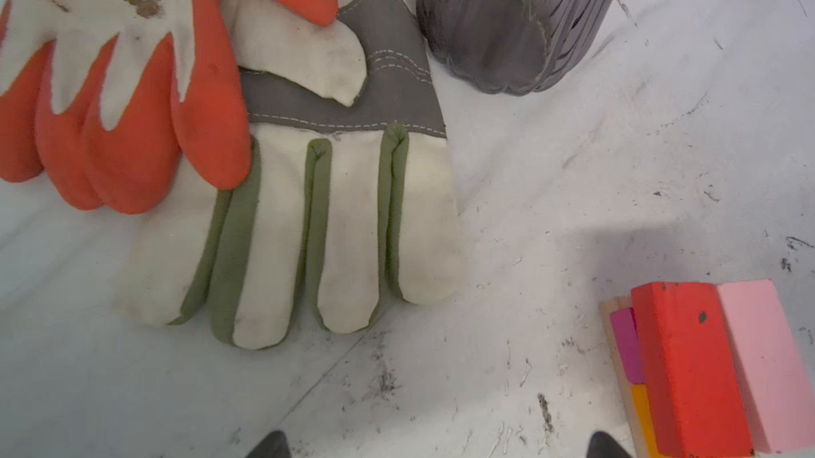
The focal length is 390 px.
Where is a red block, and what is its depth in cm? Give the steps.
Pixel: (698, 410)
Edge pixels: (646, 381), (732, 362)
Size in pixels = sqrt((732 - 646)^2 + (381 - 362)^2) = 88 px
Real size: about 3.2 cm
Depth = focal length * real size / size in pixels = 390 * 3.2 / 88 = 14.2 cm
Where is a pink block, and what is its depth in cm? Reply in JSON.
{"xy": [785, 420], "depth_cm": 14.4}
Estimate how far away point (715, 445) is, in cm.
13.7
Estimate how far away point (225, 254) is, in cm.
15.8
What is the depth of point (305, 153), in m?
0.182
